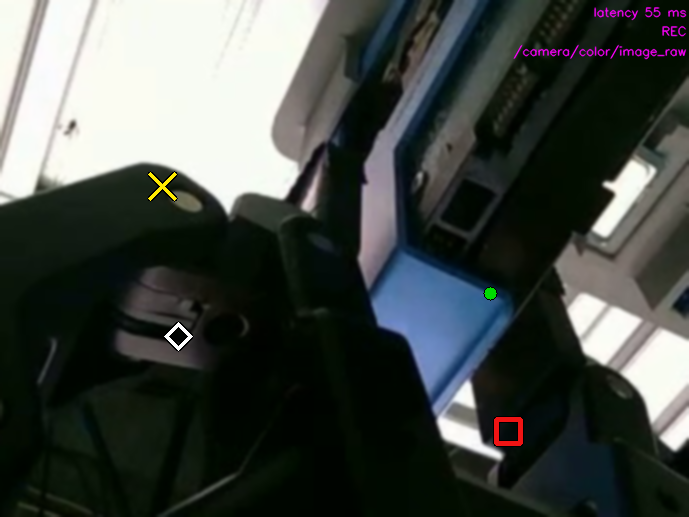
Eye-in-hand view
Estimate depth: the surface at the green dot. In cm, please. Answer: About 12.3 centimeters
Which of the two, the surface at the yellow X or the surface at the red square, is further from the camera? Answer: The surface at the red square
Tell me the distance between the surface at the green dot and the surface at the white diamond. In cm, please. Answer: About 4.8 centimeters
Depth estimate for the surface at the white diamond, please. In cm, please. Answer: About 11.0 centimeters
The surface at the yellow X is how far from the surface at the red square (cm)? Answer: About 6.9 centimeters
